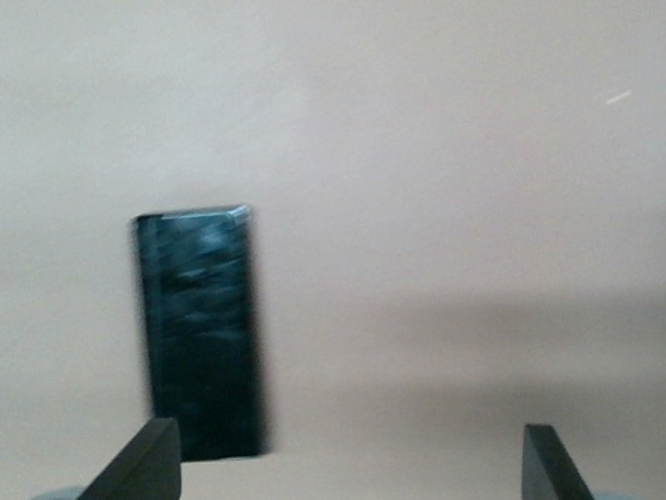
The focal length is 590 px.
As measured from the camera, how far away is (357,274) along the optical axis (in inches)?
14.55

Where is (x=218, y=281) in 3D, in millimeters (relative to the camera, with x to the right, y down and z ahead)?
(-71, 20, 380)

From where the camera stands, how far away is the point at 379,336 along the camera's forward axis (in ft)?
1.217

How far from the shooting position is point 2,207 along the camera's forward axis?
1.297 feet

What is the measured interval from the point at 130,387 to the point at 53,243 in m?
0.104

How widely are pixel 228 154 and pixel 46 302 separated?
15.3 cm

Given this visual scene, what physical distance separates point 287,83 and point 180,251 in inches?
4.94

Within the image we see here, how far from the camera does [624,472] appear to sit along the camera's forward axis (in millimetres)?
359

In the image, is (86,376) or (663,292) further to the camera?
(86,376)

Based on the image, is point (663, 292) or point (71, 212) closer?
point (663, 292)

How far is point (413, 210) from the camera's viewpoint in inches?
14.25

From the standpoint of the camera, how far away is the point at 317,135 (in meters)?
0.366

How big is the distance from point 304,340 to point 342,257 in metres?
0.058

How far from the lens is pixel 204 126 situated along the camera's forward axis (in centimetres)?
37.4

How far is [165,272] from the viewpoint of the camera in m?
0.384

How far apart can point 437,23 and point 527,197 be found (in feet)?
0.399

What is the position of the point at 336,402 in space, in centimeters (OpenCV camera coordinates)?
(0.3, 9.7, 37.8)

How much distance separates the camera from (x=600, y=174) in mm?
346

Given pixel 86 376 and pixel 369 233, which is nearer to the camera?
pixel 369 233

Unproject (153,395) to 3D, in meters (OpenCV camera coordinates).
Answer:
(-0.114, 0.093, 0.391)

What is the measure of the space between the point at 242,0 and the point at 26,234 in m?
0.203
